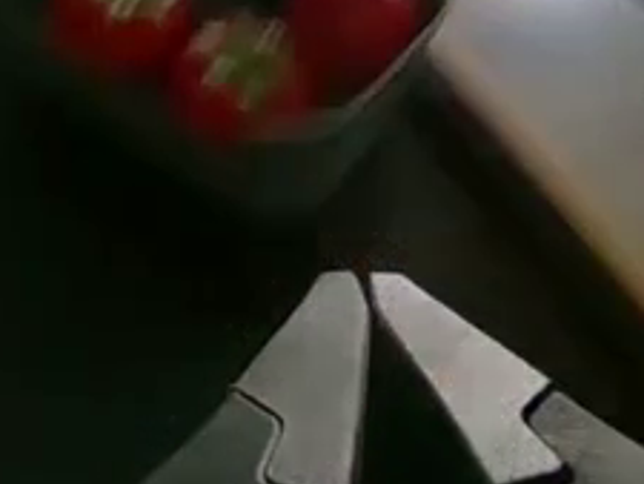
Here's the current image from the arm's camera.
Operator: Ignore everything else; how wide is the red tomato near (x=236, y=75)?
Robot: 5.5 cm
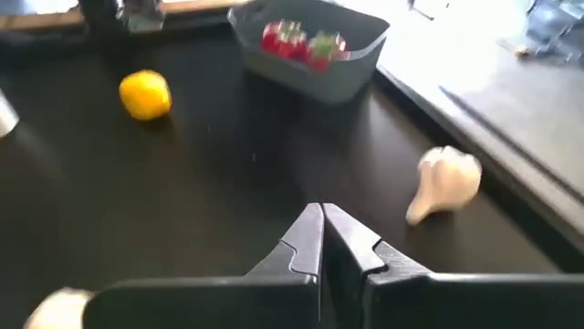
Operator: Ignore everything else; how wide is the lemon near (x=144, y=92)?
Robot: 5.6 cm
